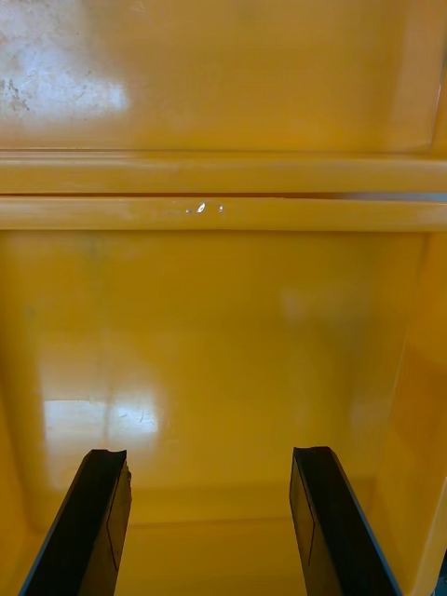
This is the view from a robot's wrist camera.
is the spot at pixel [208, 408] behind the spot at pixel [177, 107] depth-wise yes
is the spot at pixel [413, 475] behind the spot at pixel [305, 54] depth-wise yes
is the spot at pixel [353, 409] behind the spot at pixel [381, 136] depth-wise yes
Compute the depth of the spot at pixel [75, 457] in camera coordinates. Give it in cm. roughly 29.3 cm
